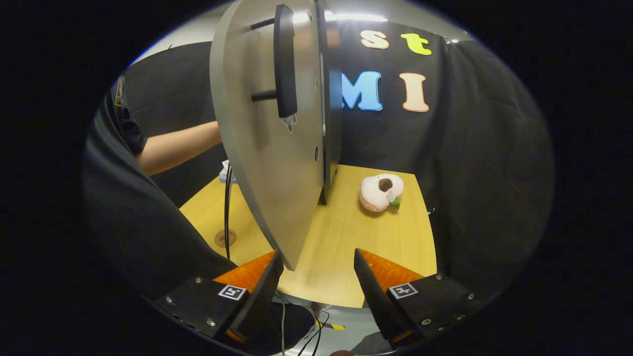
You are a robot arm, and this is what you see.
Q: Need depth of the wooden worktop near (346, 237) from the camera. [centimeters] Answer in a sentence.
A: From the lens, the wooden worktop near (346, 237) is about 45.9 cm away.
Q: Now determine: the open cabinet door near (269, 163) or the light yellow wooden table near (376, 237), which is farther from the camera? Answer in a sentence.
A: Depth comparison of the open cabinet door near (269, 163) and the light yellow wooden table near (376, 237): the farther is the light yellow wooden table.
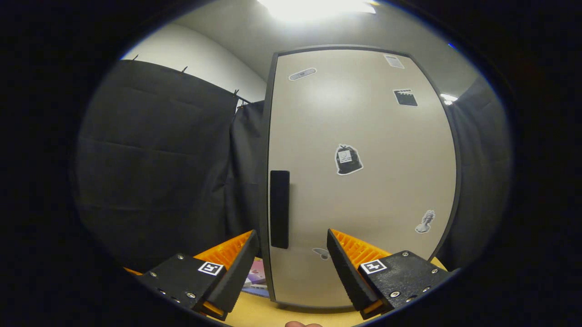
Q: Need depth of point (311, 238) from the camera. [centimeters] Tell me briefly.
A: From the lens, point (311, 238) is about 22.4 cm away.
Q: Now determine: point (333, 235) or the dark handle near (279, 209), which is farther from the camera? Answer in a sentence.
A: Depth comparison of point (333, 235) and the dark handle near (279, 209): the farther is the dark handle near (279, 209).
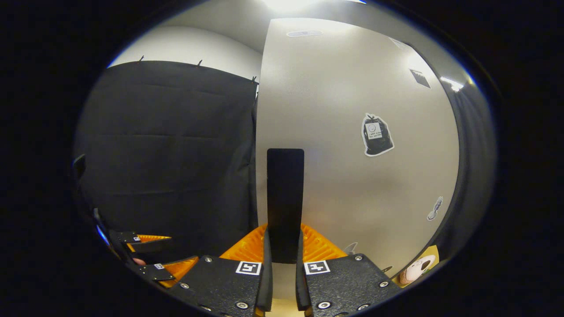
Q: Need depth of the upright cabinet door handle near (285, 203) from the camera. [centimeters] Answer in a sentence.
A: From the lens, the upright cabinet door handle near (285, 203) is about 12.2 cm away.
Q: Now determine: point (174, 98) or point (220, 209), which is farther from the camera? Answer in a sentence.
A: Depth comparison of point (174, 98) and point (220, 209): the farther is point (220, 209).
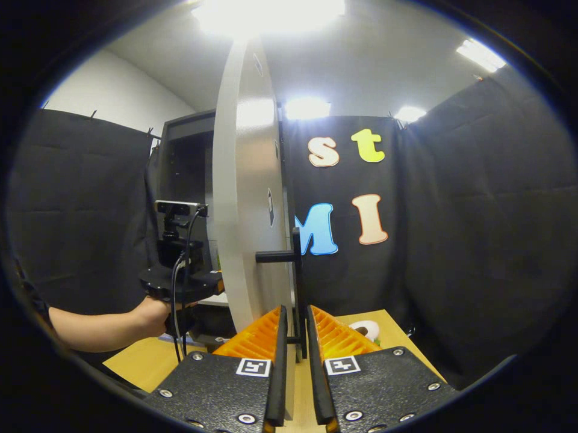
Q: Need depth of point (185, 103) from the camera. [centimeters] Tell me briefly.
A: From the lens, point (185, 103) is about 139.6 cm away.
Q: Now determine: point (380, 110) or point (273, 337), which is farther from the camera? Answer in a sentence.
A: Depth comparison of point (380, 110) and point (273, 337): the farther is point (380, 110).
